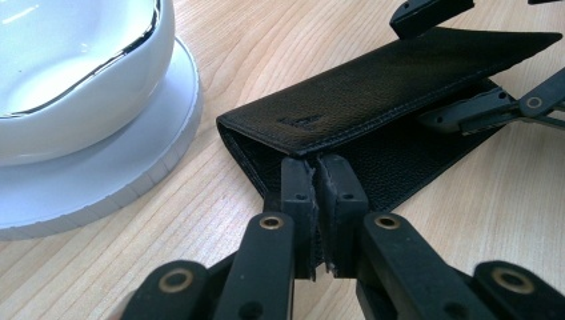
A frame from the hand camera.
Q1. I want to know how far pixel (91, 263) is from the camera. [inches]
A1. around 5.4 inches

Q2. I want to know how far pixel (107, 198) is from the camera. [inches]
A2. around 5.6 inches

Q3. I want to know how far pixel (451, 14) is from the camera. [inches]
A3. around 6.3 inches

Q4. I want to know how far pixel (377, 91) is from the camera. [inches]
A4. around 5.5 inches

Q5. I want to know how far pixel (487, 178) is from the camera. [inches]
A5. around 7.1 inches

